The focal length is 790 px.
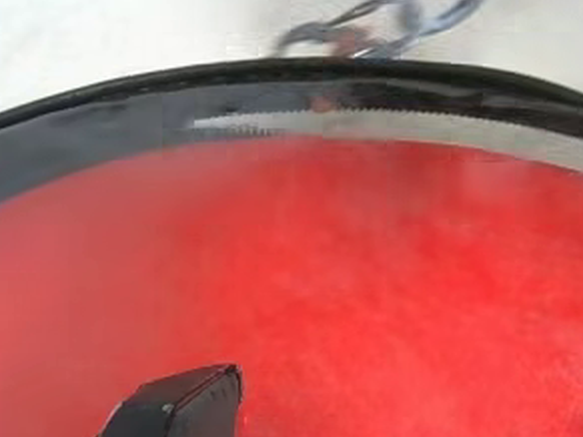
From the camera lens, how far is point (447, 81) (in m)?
0.154

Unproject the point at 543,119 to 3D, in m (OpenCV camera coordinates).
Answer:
(0.047, -0.019, 0.146)

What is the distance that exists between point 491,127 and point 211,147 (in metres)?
0.053

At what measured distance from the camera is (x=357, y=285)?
128mm

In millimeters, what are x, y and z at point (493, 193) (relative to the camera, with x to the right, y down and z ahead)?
(36, -5, 138)

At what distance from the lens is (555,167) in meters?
0.140

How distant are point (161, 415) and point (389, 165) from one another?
82mm

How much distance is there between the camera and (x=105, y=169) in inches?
6.22

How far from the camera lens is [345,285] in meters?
0.128

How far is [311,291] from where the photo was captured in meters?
0.129

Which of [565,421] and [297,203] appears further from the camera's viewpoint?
[297,203]

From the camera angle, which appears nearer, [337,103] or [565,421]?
[565,421]

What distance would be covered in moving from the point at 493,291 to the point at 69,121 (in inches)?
3.61

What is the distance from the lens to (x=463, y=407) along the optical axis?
10.8cm

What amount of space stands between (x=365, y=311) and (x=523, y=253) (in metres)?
0.028

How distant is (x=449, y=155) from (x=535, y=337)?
44mm

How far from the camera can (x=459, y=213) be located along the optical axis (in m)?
0.136

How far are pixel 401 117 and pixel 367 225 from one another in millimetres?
27

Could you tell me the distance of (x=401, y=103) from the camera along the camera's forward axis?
155 millimetres

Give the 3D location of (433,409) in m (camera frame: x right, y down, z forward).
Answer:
(0.020, 0.027, 0.108)
